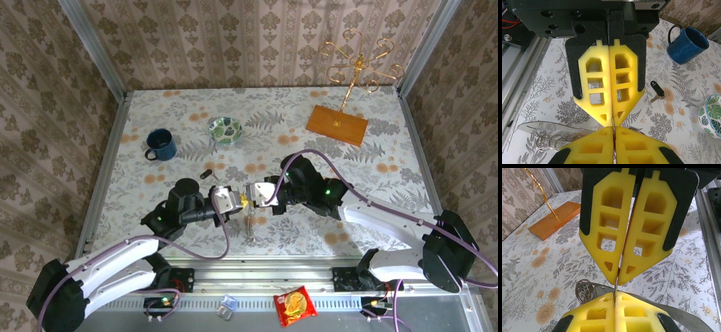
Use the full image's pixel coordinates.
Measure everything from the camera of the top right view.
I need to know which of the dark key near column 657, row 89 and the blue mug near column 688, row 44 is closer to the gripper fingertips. dark key
